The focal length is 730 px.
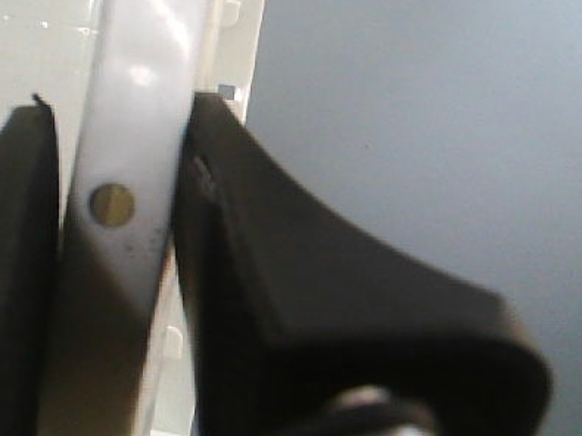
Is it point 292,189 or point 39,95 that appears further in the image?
point 39,95

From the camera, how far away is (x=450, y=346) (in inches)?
2.28

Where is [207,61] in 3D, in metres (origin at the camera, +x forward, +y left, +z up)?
(0.108, 0.013, 0.024)

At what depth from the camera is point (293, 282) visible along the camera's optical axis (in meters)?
0.068

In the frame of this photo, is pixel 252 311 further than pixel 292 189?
No

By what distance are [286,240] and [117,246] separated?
0.117 ft

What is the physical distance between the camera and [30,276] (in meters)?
0.081

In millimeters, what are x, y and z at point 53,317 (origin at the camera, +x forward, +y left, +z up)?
(102, 33, -14)

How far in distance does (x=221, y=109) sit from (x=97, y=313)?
1.36 inches

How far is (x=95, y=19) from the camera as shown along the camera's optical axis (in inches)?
12.28

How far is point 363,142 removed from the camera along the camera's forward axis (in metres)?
1.040

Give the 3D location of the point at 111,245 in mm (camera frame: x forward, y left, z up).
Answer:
(103, 25, -4)

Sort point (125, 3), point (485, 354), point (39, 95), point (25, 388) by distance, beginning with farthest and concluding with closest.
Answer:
1. point (39, 95)
2. point (125, 3)
3. point (25, 388)
4. point (485, 354)

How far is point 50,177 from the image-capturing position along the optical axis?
102mm

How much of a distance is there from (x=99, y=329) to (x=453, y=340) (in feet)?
0.201

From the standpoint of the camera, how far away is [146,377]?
110 millimetres

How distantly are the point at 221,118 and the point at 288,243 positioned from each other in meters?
0.036

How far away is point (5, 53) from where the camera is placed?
0.991ft

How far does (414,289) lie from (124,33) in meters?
0.060

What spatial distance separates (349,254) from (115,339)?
45mm

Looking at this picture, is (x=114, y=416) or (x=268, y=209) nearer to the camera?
(x=268, y=209)

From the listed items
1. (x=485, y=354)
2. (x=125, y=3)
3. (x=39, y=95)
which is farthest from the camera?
(x=39, y=95)

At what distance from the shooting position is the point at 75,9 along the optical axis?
0.304 metres
